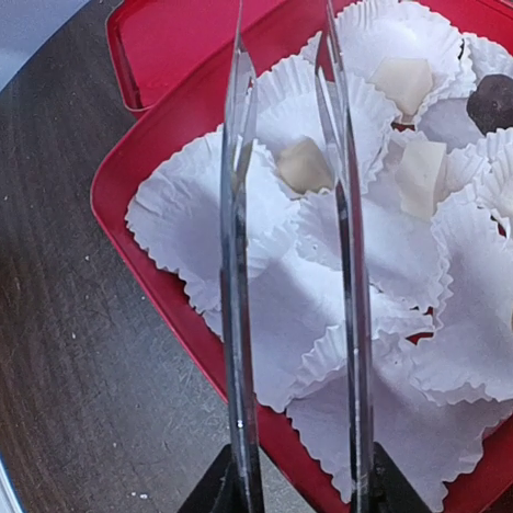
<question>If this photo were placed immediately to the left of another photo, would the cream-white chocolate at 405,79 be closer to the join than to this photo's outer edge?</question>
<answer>yes</answer>
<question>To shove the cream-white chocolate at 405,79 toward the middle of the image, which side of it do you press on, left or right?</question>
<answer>right</answer>
